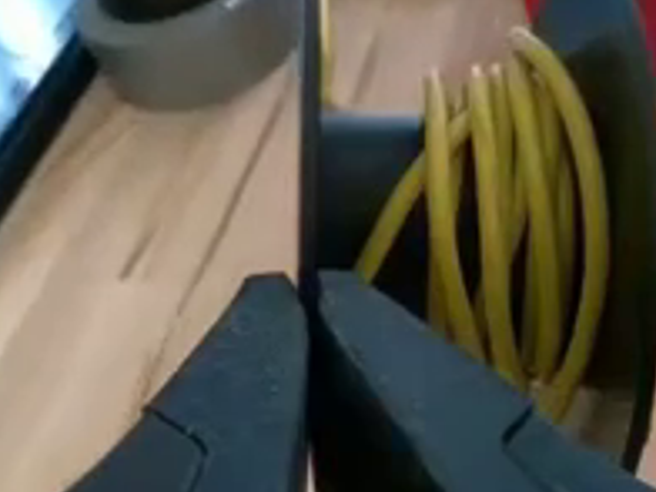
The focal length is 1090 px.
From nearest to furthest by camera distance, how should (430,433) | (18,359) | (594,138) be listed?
(430,433) < (594,138) < (18,359)

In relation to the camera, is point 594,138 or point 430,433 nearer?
point 430,433

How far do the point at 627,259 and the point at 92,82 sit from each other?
1.988 ft

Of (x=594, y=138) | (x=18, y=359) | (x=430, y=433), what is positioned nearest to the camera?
(x=430, y=433)

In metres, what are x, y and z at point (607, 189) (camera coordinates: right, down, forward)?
(0.030, -0.006, 0.121)

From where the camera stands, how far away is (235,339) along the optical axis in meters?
0.089

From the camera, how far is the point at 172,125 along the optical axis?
2.047 ft

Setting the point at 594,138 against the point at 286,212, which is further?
the point at 286,212

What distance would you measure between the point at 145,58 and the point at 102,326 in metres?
0.174

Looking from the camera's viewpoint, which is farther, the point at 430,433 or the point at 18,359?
the point at 18,359

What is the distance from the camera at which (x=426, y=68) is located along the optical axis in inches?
23.34

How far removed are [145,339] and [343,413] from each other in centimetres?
42.7

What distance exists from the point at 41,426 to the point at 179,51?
23.1 cm

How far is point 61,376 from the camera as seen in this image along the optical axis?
1.646ft

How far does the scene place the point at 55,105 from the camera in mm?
662

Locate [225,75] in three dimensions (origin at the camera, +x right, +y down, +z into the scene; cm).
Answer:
(-6.0, -9.9, 61.8)

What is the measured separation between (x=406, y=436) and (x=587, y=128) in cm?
5.9

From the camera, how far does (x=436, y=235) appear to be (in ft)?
0.391

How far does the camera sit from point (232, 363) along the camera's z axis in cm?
8.4

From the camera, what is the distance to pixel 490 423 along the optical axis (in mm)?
75

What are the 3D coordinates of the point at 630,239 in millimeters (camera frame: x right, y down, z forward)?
(31, -1, 118)

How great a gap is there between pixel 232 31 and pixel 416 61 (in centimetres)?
10.4

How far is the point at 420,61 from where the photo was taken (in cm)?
59.8
